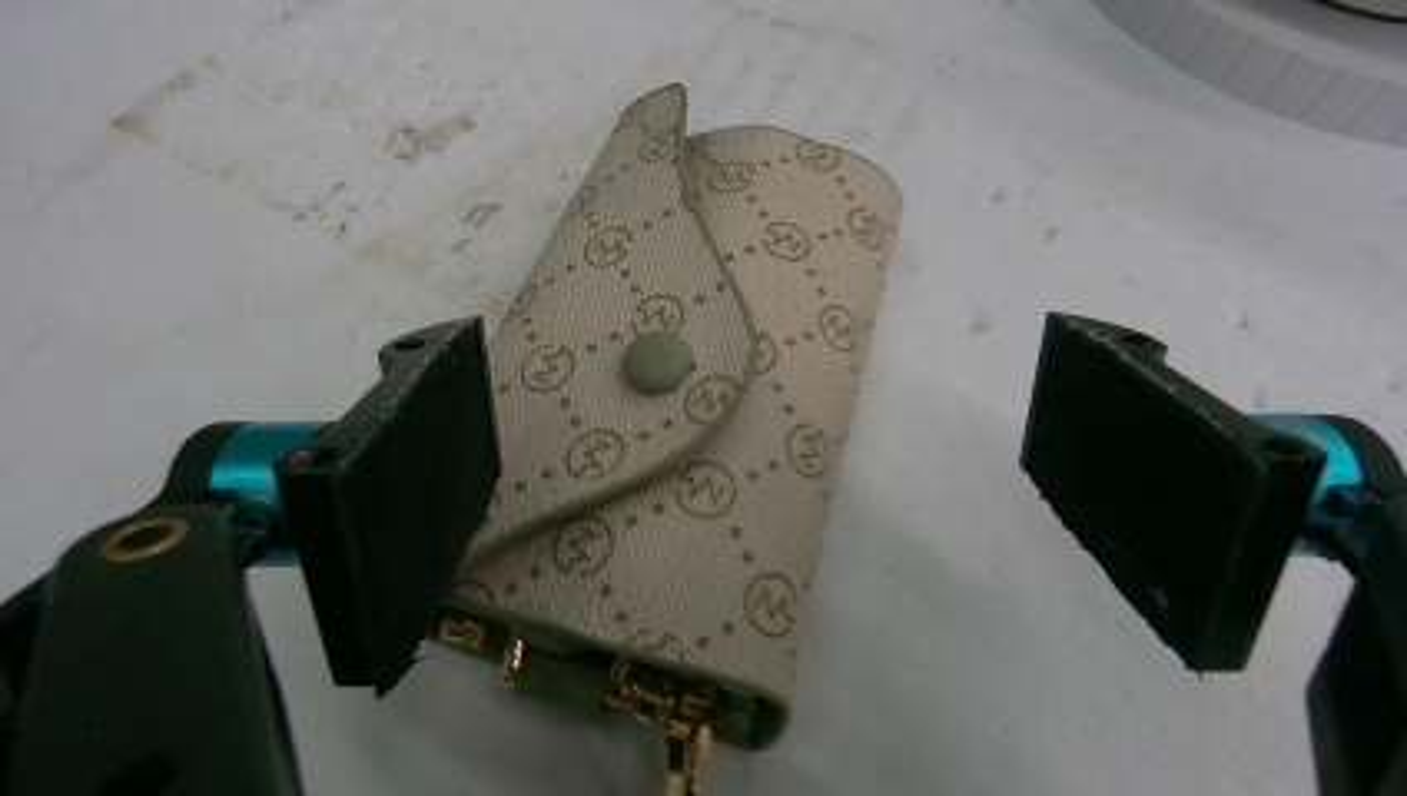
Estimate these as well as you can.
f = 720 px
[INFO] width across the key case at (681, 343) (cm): 5
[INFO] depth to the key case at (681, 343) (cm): 10
